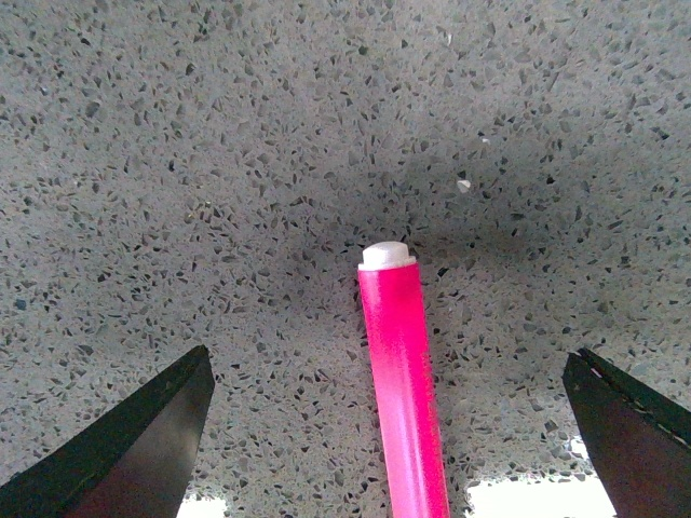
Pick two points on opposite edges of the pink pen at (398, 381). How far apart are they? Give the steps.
Real size ≈ 1.5 cm
Endpoints: (374, 385), (431, 377)
Apparent size = √((431 − 374)² + (385 − 377)²) = 58 px
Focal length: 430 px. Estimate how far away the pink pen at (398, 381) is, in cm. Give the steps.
Depth = focal length × real size ÷ apparent size = 430 × 1.5 ÷ 58 = 11.1 cm
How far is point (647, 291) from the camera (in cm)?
11.1
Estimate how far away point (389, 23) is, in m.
0.112
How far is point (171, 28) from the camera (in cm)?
11.8
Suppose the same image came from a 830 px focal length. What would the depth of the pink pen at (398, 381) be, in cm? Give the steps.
Depth = focal length × real size ÷ apparent size = 830 × 1.5 ÷ 58 = 21.5 cm
